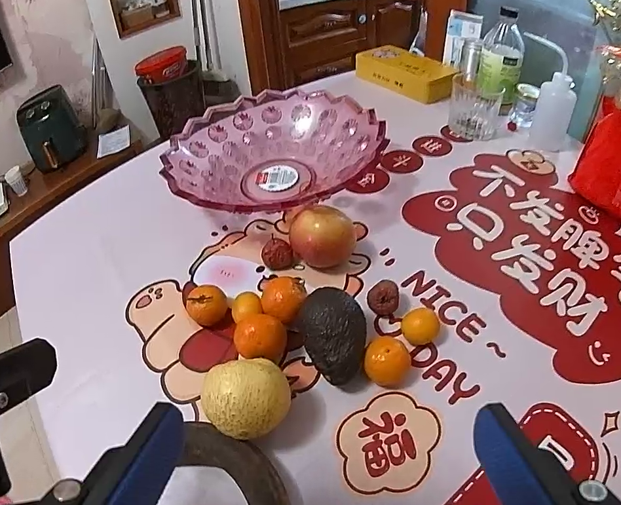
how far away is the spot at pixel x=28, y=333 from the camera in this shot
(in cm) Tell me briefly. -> The estimated depth of the spot at pixel x=28, y=333 from the camera is 38.5 cm.
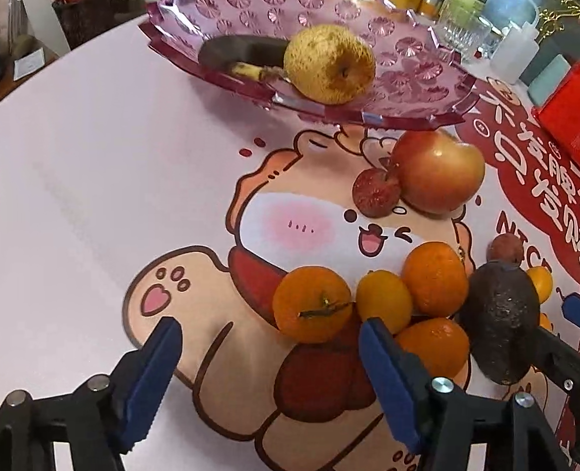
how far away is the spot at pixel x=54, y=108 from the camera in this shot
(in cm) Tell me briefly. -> The estimated depth of the spot at pixel x=54, y=108 from the camera is 19.8 cm.
